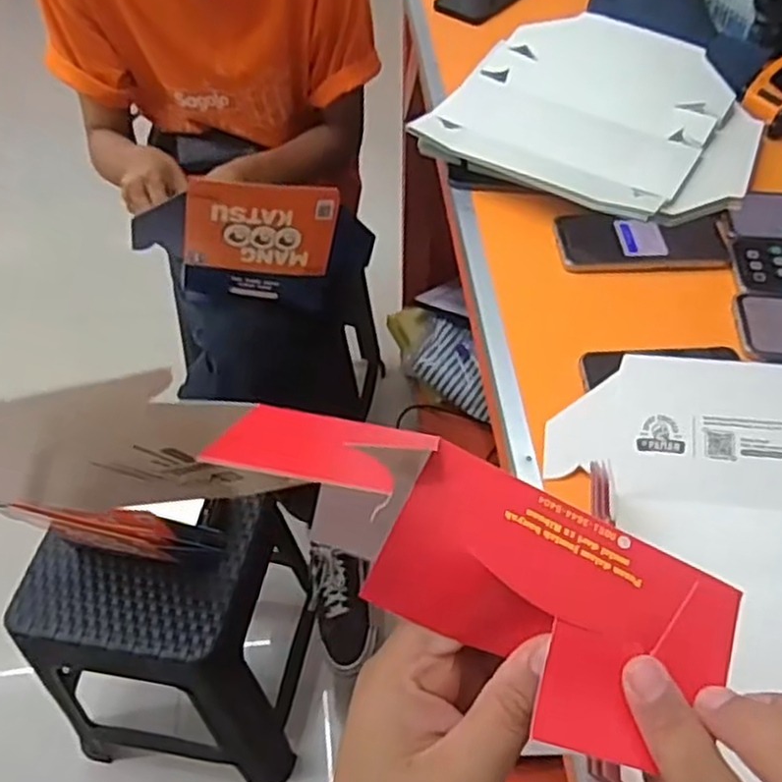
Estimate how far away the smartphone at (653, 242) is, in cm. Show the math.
Edge pixels: (557, 241), (726, 241)
Actual span across the line of sight ≈ 17.3 cm
Apparent span = 726 − 557 = 169 px
Focal length ≈ 740 px
Depth = focal length × actual span ÷ apparent span = 740 × 17.3 ÷ 169 = 75.8 cm
